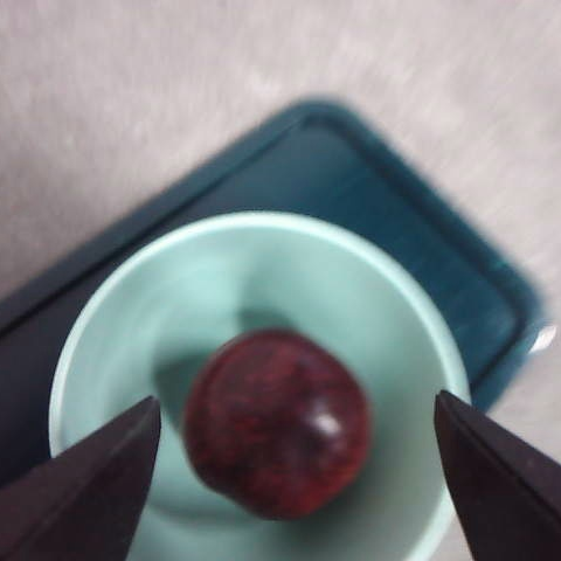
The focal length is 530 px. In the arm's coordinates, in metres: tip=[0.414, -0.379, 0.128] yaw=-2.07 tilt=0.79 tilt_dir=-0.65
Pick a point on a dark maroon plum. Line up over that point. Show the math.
Dark maroon plum: pixel (277, 424)
Spot straight below the gripper: (287, 429)
Gap right in the image ≈ -0.003 m
Gap up in the image ≈ 0.002 m
Image right, in the arm's axes = (cos(yaw), sin(yaw)) = (cos(-2.07), sin(-2.07)) = (-0.479, -0.878)
Image up, in the arm's axes = (-sin(yaw), cos(yaw)) = (0.878, -0.479)
Move = gap right × image right + gap up × image up = -0.003 × (-0.479, -0.878) + 0.002 × (0.878, -0.479) = (0.003, 0.002) m
Target = tip + move = (0.414, -0.379) + (0.003, 0.002) = (0.417, -0.377) m
Distance to move = √(0.003² + 0.002²) = 0.004 m
Lined up to begin with (within 0.02 m)? 0.004 < 0.02, so yes
